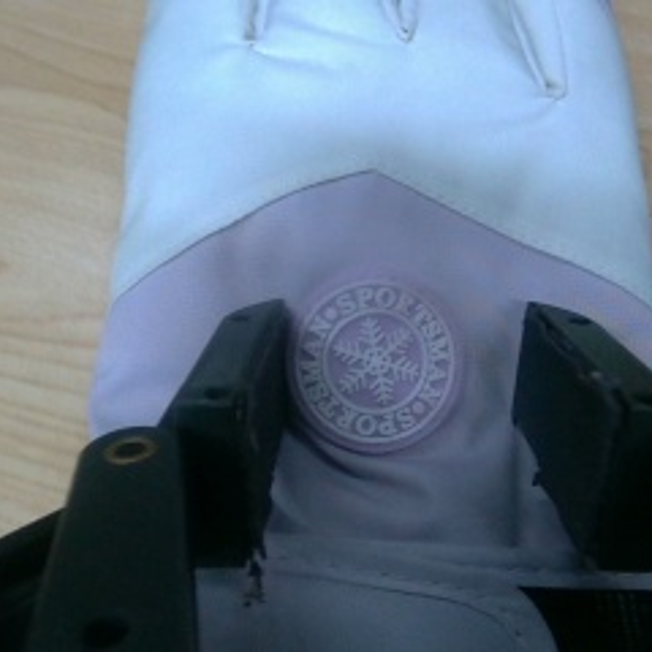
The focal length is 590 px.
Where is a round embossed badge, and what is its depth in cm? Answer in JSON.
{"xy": [376, 346], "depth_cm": 8.9}
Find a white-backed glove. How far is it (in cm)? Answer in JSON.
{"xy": [387, 169], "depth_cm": 10.5}
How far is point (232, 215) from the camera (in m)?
0.092
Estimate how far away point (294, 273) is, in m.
0.091
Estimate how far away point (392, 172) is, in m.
0.105
